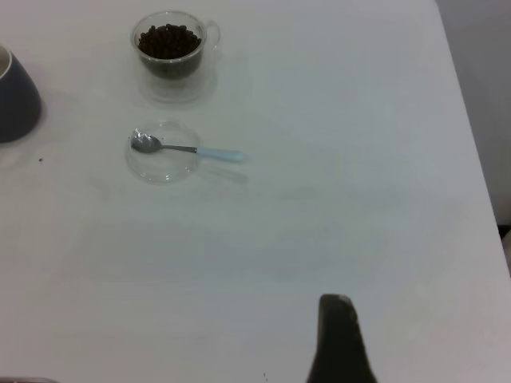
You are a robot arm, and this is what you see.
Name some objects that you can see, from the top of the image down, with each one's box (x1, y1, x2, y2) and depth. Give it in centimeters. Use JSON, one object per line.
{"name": "clear glass cup", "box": [131, 10, 220, 101], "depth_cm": 58.5}
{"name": "dark gray cup", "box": [0, 45, 42, 143], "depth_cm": 53.7}
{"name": "clear glass saucer", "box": [139, 70, 208, 104], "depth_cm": 61.7}
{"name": "clear glass saucer", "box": [126, 120, 200, 184], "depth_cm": 55.5}
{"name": "spoon with blue handle", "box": [130, 132, 247, 163], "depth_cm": 56.8}

